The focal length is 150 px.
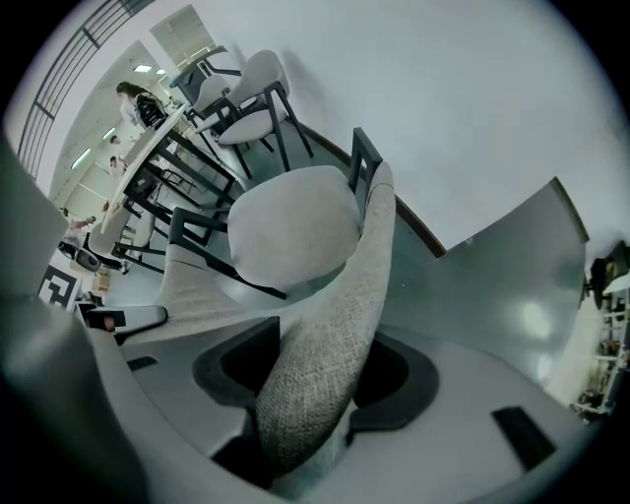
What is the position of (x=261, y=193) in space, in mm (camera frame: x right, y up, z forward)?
(-184, 190, 466)

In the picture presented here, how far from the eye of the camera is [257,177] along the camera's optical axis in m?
1.134

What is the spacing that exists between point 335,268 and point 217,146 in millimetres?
2325

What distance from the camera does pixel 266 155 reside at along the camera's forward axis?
1.210m

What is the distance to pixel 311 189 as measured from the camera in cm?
41.3

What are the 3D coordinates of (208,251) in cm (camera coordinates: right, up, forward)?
(-84.9, -1.5, 102.2)

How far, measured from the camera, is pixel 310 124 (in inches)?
39.75

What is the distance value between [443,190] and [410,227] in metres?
0.326

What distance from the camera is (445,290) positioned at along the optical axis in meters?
0.619

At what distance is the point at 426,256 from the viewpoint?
0.695m

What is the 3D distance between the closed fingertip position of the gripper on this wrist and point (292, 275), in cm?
29.1

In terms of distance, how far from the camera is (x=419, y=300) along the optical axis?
0.643 m

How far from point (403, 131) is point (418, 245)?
0.569m

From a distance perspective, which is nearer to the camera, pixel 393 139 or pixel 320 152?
pixel 393 139

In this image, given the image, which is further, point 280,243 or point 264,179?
point 264,179

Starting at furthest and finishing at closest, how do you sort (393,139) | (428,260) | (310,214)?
(428,260)
(393,139)
(310,214)

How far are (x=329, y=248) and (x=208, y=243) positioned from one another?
3.677 ft

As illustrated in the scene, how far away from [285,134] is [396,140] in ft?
3.996

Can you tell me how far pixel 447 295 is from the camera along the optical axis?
60.9 centimetres

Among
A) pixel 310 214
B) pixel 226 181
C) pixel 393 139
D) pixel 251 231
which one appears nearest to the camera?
pixel 310 214

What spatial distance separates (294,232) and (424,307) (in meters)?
0.738

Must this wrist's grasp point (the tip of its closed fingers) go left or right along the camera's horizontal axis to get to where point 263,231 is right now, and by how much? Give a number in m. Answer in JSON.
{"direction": "left", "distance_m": 0.148}

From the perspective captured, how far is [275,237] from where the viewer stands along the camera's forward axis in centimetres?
39.9

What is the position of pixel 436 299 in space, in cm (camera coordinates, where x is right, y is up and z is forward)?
(62.2, -25.9, 62.1)

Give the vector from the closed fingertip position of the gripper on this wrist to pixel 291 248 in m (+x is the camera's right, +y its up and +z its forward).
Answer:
(-0.055, 0.056, 0.275)

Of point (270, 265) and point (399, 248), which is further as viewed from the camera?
point (399, 248)

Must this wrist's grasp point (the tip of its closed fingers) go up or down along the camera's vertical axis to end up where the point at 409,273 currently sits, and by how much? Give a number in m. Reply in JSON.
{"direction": "down", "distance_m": 0.070}
